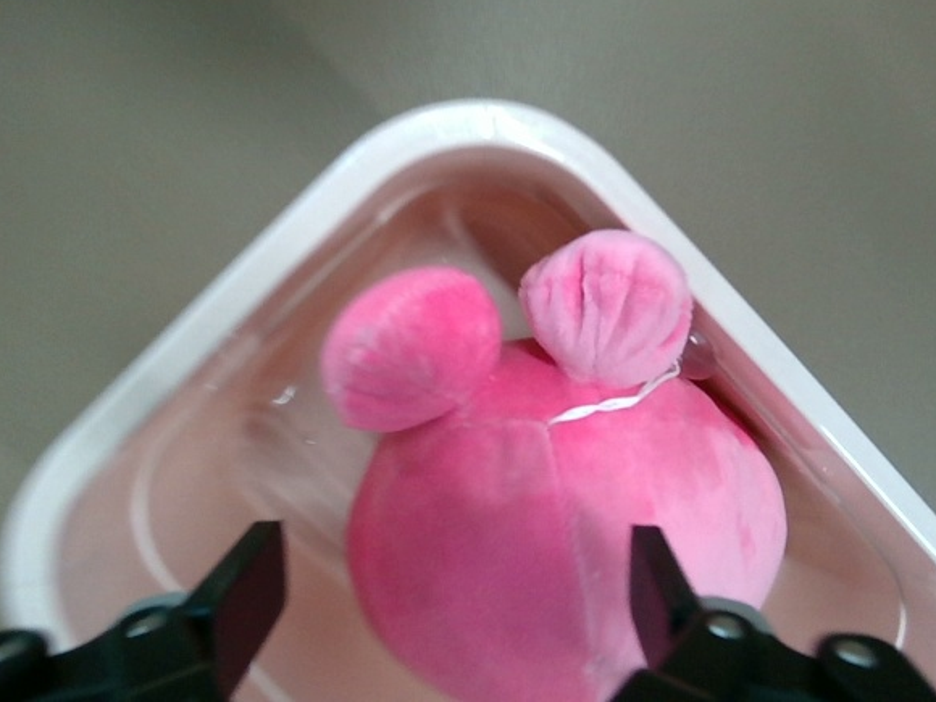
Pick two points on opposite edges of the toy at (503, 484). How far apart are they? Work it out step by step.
True span ≈ 14.2 cm
Opposite edges: (350, 517), (745, 434)
Apparent span = √((745 - 350)² + (517 - 434)²) = 404 px
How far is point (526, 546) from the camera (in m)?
0.19
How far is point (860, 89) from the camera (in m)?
0.35
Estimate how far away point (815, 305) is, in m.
0.36
